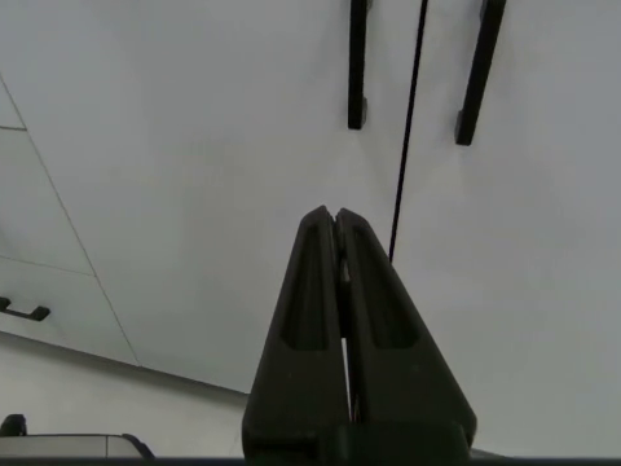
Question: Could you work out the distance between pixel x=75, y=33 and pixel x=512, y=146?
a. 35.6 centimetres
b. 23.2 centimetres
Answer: a.

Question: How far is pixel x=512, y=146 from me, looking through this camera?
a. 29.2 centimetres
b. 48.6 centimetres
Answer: a.

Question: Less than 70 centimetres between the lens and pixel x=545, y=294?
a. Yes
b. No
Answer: a.

